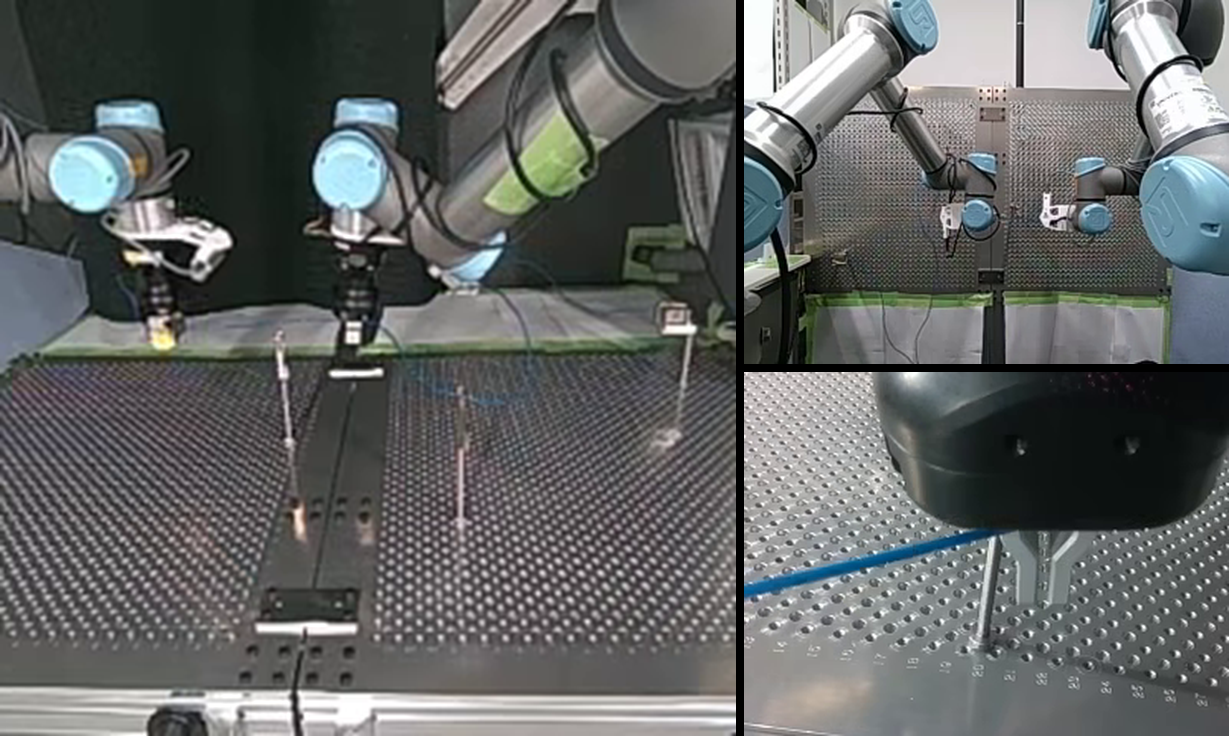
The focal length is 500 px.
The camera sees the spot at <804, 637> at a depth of 315 millimetres.
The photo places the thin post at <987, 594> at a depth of 295 millimetres.
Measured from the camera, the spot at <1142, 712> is 295 millimetres away.
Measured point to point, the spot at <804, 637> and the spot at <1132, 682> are 206 millimetres apart.
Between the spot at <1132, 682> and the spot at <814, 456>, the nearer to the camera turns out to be the spot at <1132, 682>.
